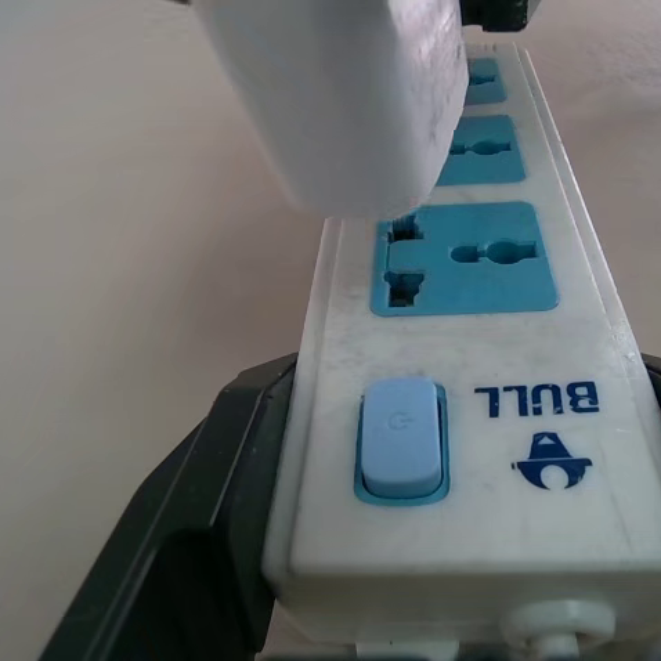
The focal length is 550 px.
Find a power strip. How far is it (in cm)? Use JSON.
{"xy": [585, 549], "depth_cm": 6.6}
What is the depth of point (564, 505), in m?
0.070
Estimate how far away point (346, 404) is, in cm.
8.2
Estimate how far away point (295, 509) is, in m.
0.071
